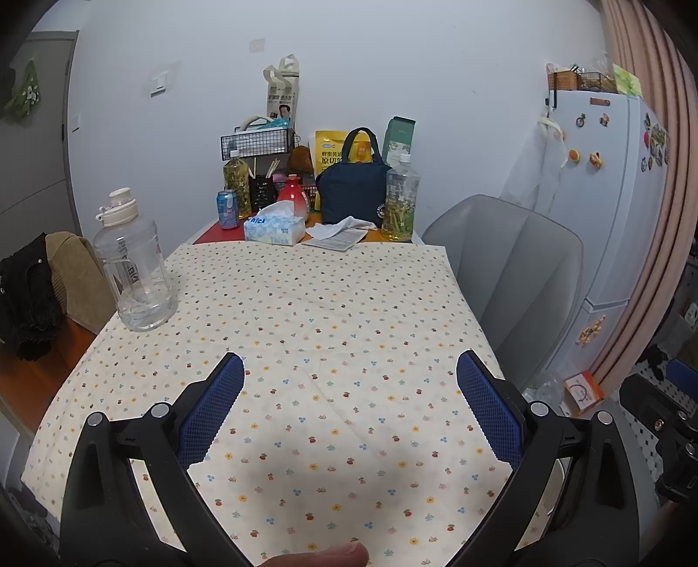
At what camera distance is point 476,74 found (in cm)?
78.4

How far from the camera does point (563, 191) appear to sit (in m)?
0.84

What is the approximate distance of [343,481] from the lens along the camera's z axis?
0.668ft

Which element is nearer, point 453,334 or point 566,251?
point 453,334

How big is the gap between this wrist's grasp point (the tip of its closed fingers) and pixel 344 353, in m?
0.24

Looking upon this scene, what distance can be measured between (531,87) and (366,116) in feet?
2.68

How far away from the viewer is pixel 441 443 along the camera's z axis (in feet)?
0.79

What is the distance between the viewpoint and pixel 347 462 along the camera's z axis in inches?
8.74

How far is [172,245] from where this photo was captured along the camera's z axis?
1100mm

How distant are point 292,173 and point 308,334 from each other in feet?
2.45

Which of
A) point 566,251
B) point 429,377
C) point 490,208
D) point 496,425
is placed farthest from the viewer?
point 490,208

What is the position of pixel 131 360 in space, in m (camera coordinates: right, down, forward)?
(-0.329, 0.123, 0.295)

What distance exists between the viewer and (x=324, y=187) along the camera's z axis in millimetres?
739

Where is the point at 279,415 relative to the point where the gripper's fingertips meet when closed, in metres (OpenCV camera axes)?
(-0.077, 0.117, 0.136)

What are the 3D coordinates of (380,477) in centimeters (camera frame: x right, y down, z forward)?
(3.1, 19.3, 20.8)

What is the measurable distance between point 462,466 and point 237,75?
4.172 feet

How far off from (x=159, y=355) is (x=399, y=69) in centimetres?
115.2

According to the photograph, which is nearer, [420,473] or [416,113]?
[420,473]

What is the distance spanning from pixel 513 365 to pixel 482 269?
0.27 meters

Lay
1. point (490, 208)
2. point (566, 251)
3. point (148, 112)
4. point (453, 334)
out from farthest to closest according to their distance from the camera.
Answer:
point (148, 112) → point (490, 208) → point (566, 251) → point (453, 334)

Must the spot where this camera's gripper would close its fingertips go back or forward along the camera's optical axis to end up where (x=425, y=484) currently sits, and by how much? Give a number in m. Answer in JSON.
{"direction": "forward", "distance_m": 0.068}

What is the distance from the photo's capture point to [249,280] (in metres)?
0.50

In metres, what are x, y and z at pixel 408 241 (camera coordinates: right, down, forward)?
(0.163, -0.102, 0.716)

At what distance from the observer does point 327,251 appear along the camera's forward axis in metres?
0.63

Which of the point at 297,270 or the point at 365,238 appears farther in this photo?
the point at 365,238

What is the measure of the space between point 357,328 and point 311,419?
6.63 inches

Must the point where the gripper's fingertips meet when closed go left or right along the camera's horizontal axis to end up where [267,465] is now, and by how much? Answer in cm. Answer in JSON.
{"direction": "left", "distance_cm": 8.1}
